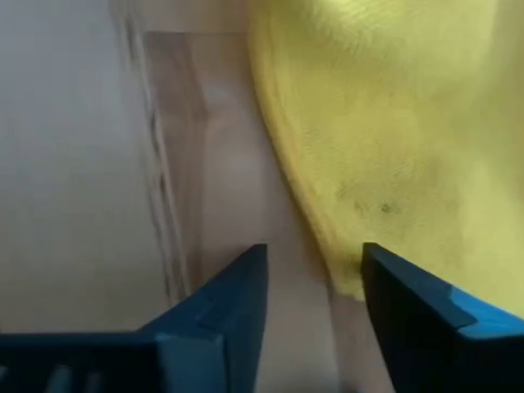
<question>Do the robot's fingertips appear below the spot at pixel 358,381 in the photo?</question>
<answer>No.</answer>
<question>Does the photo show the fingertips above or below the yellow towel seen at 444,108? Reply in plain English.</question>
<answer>In the photo, the fingertips are below the yellow towel seen at 444,108.</answer>
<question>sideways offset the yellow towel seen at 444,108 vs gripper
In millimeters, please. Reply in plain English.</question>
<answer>The side offset from the fingertips to the yellow towel seen at 444,108 works out to 46 millimeters to the right.</answer>
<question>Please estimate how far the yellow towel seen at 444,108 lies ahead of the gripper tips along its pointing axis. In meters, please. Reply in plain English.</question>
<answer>The approach depth from the fingertips to the yellow towel seen at 444,108 is about 0.029 meters.</answer>
